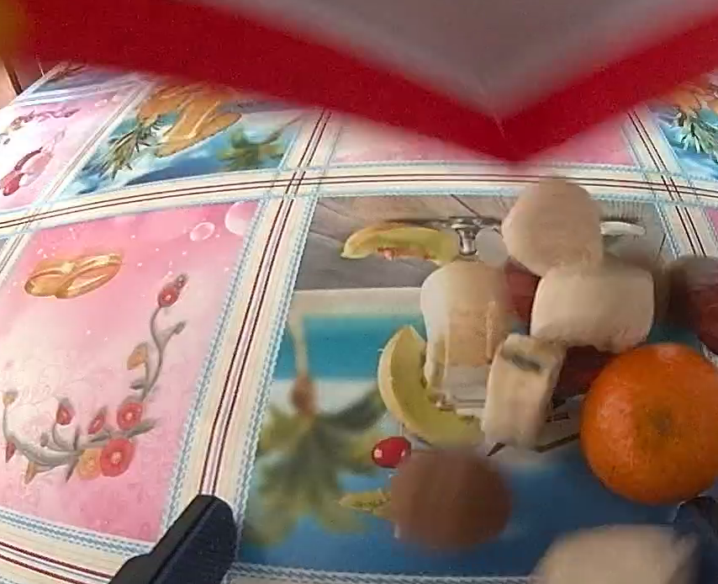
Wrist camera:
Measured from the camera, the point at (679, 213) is 0.161 m away.
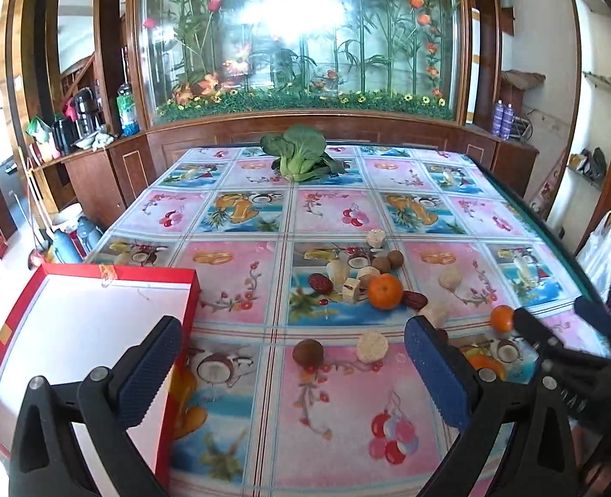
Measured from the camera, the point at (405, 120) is 1.179 m away.
